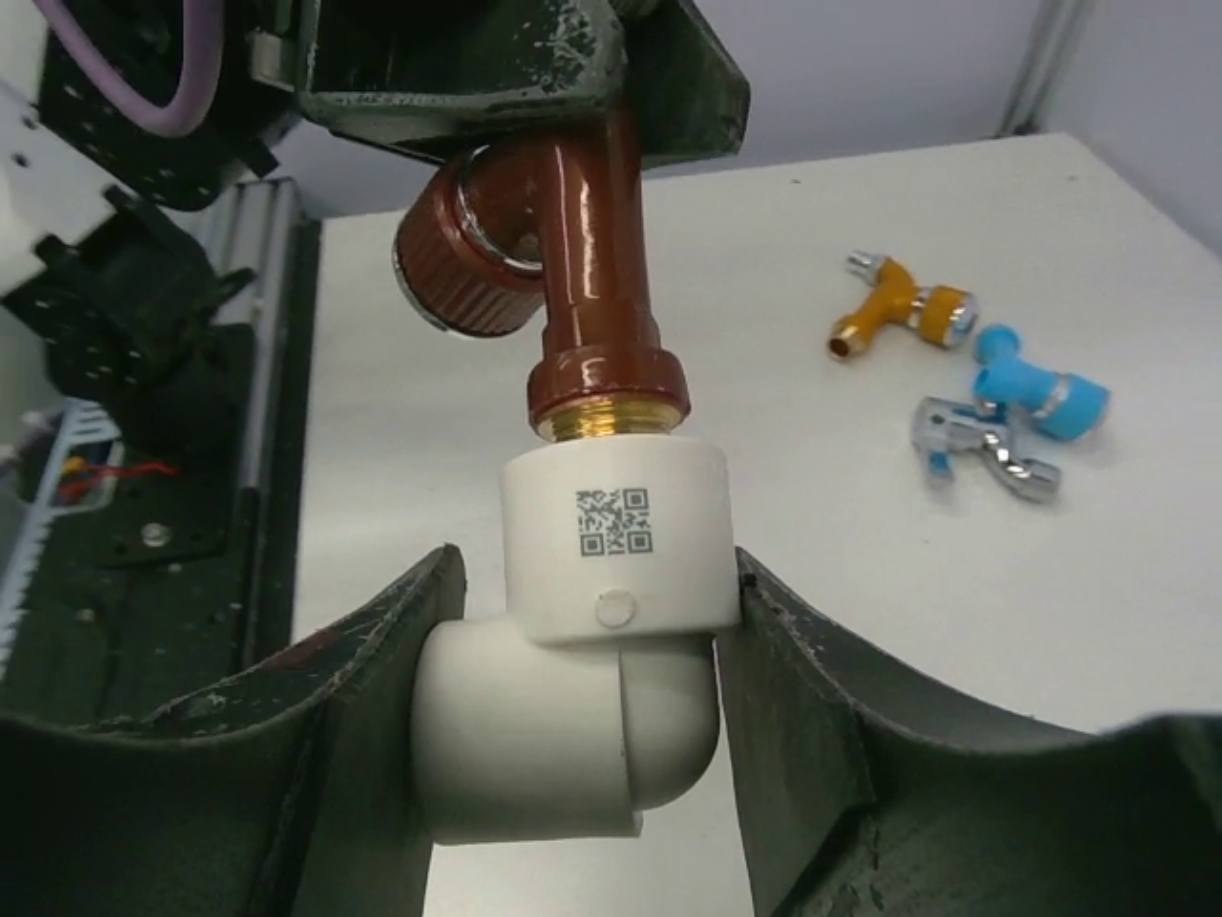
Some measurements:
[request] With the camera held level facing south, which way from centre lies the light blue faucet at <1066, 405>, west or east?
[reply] west
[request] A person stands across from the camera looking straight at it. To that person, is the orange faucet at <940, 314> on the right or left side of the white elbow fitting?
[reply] left
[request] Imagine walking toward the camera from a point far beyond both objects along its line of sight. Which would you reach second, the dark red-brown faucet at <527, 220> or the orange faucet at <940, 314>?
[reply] the dark red-brown faucet
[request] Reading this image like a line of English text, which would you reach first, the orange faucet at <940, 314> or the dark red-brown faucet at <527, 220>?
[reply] the dark red-brown faucet
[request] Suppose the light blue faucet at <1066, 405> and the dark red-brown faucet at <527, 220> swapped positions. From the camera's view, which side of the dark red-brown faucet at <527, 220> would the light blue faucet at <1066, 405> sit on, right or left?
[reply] left
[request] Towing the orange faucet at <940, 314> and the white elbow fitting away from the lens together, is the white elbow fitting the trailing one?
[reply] yes
